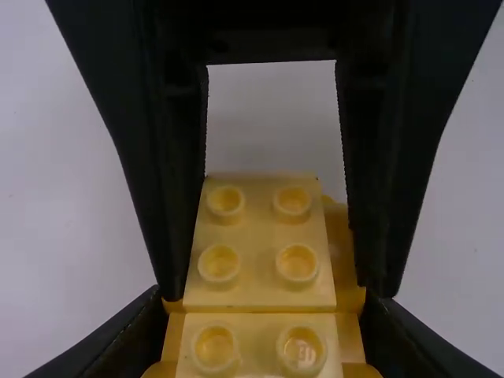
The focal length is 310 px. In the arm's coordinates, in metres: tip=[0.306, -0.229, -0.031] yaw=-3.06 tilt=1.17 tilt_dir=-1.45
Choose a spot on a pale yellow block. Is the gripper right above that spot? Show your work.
Pale yellow block: pixel (244, 222)
Where the gripper would land: (260, 303)
Error right in the image ≈ 0.000 m
Error up in the image ≈ 0.007 m
Image right, in the arm's axes = (cos(yaw), sin(yaw)) = (cos(-3.06), sin(-3.06)) = (-0.997, -0.082)
Image up, in the arm's axes = (-sin(yaw), cos(yaw)) = (0.082, -0.997)
Move = error right × image right + error up × image up = 0.000 × (-0.997, -0.082) + 0.007 × (0.082, -0.997) = (0.001, -0.007) m
New position = tip + move = (0.306, -0.229) + (0.001, -0.007) = (0.307, -0.236) m
Length of the move = √(0.001² + (-0.007)²) = 0.007 m
Lined up (within 0.02 m)? 0.007 < 0.02, so yes
